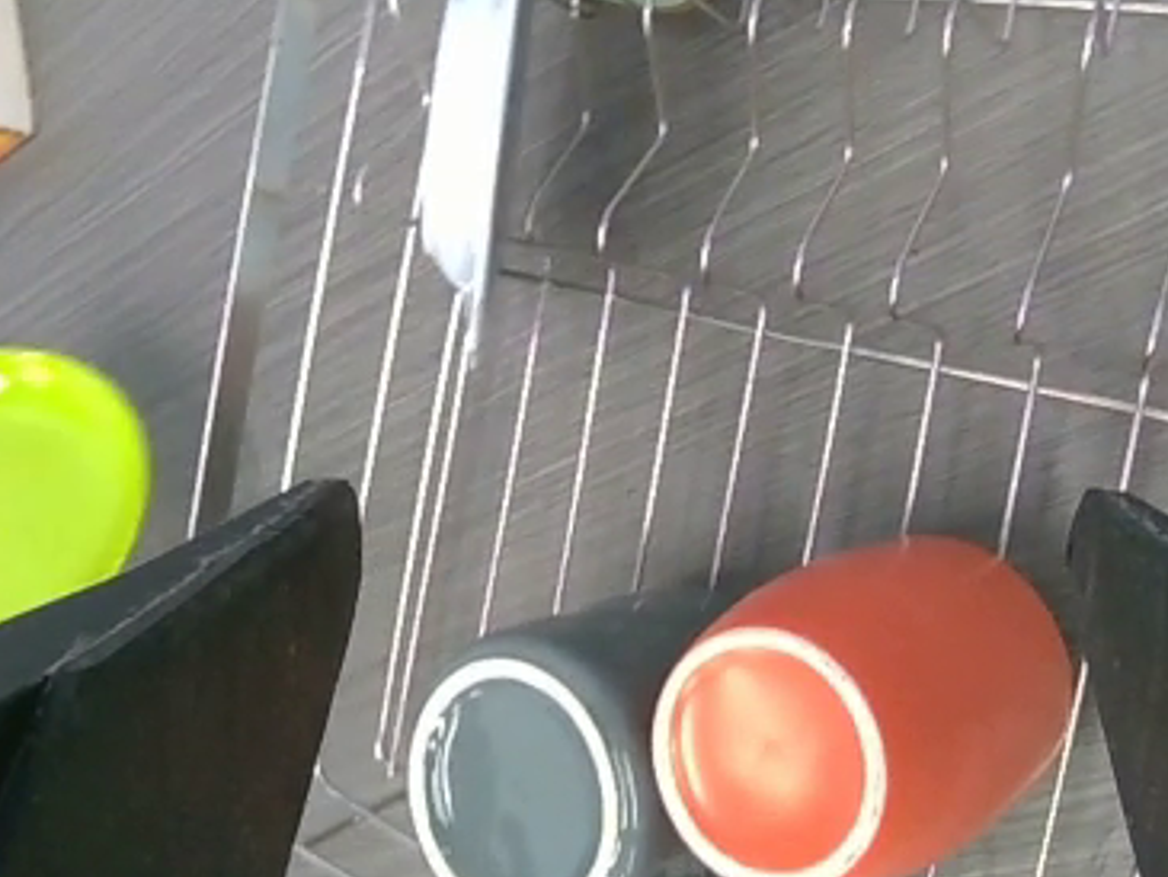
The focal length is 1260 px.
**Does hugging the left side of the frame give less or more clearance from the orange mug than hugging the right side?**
more

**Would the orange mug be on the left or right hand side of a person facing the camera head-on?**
left

